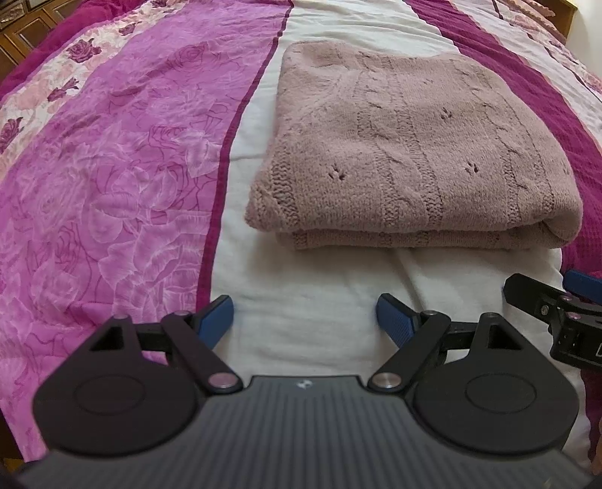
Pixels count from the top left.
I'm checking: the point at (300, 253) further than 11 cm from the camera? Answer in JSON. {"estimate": true}
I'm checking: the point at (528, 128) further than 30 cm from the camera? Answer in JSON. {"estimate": false}
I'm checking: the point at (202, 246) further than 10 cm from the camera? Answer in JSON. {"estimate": true}
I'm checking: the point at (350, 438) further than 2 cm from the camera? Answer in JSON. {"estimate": true}
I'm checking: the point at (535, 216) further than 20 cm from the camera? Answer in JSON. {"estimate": false}
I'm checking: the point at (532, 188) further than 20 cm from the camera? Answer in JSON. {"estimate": false}
